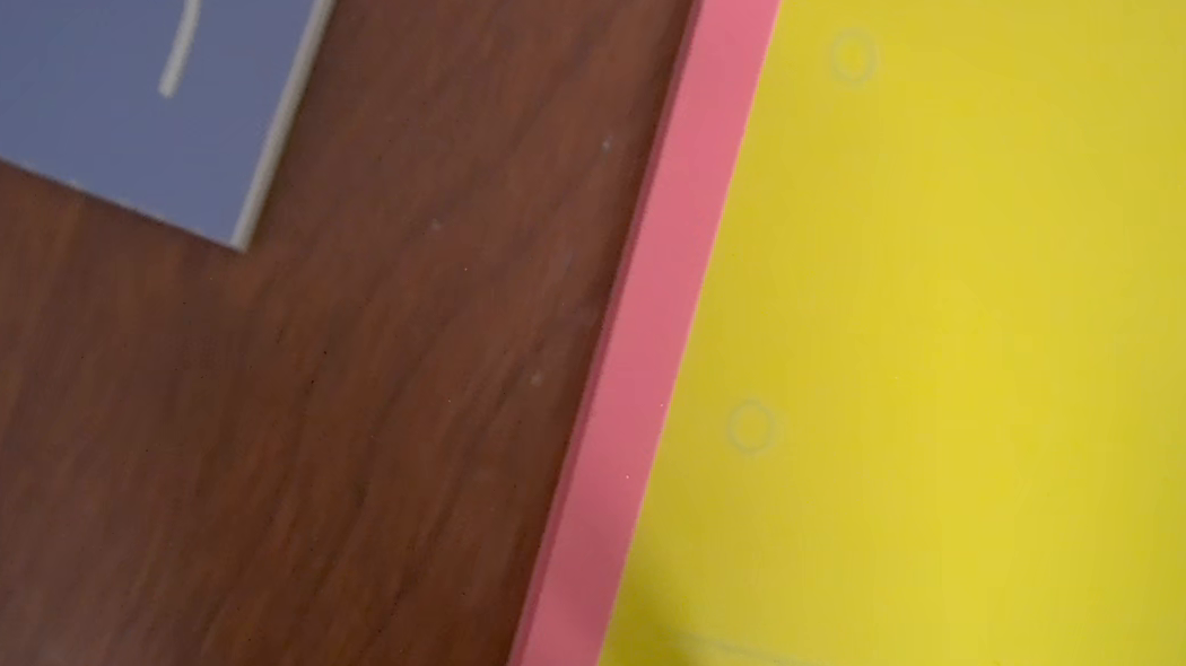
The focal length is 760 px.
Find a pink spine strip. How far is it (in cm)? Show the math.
Pixel: (659, 294)
Edge pixels: (599, 345), (679, 367)
Size in the image = sqrt((679 - 599)^2 + (367 - 345)^2) = 83 px
True size ≈ 1.1 cm
Distance = focal length * true size / size in the image = 760 * 1.1 / 83 = 10.1 cm
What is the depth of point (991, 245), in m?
0.110
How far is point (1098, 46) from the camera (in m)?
0.112
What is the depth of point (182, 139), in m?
0.081
